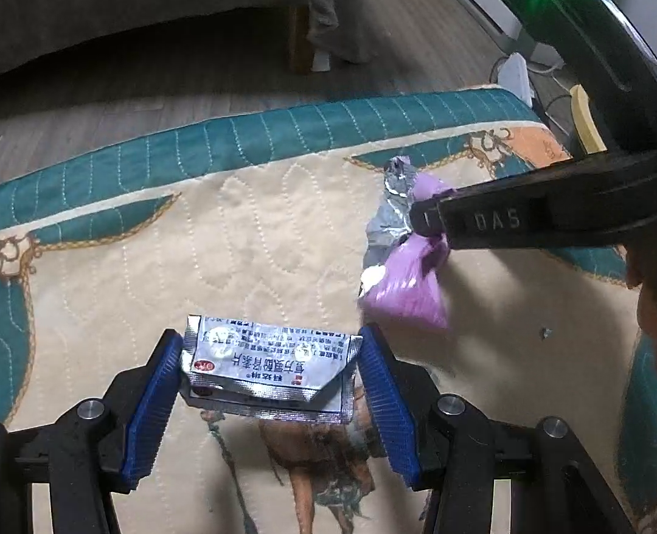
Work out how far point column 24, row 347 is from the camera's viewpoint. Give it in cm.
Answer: It's about 14.7 centimetres away.
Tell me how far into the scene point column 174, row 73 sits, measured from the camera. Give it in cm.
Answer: About 60.1 centimetres.
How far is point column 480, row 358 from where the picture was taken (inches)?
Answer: Somewhere near 7.2 inches.
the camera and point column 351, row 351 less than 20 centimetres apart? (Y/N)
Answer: Y
